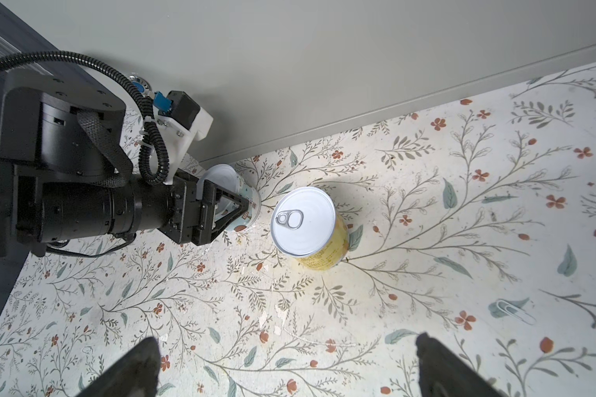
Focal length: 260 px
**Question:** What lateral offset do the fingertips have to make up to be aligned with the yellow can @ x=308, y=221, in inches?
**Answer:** I'd say 0.9 in to the right.

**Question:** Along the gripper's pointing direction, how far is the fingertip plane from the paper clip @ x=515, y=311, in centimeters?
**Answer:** 9.8 cm more.

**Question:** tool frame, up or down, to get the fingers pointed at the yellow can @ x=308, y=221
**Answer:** It's down.

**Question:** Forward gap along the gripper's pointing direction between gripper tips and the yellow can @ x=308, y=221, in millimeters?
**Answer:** Something like 178 mm.

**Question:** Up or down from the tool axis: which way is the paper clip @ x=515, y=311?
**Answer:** Move down.

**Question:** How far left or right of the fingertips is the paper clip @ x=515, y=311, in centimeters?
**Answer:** 19.5 cm to the right, more or less.

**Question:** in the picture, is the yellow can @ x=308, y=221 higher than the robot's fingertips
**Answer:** Yes.

